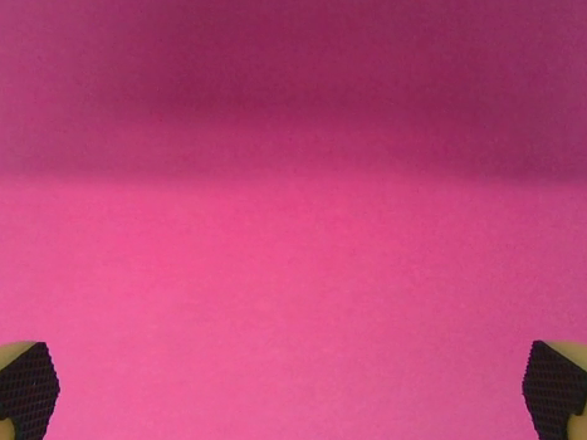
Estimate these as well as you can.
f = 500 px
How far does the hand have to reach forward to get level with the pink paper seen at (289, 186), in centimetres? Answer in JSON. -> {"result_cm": 5.3}
